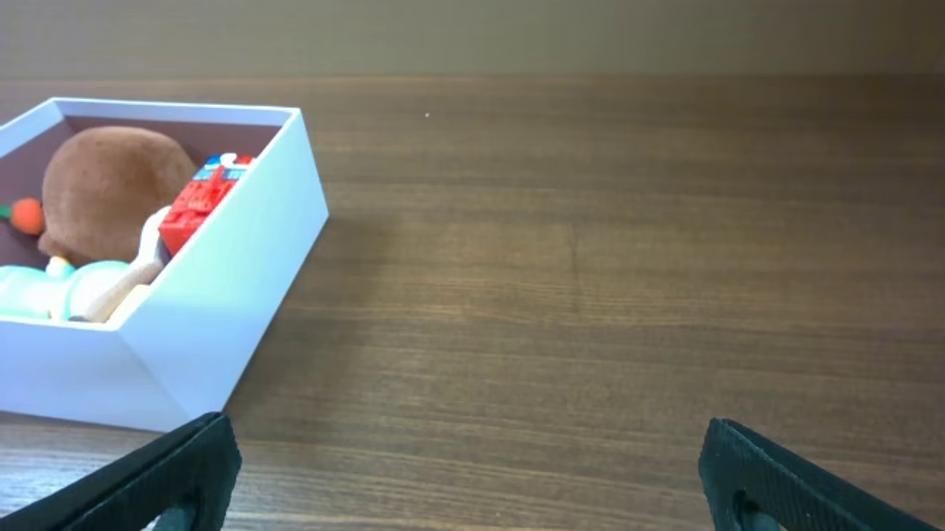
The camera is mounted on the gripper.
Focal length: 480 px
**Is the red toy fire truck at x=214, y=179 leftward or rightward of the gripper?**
left

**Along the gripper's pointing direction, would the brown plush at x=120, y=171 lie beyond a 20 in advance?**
No.

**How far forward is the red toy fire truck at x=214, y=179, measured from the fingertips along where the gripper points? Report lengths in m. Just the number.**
0.221

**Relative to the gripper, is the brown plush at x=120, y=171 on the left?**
Yes.

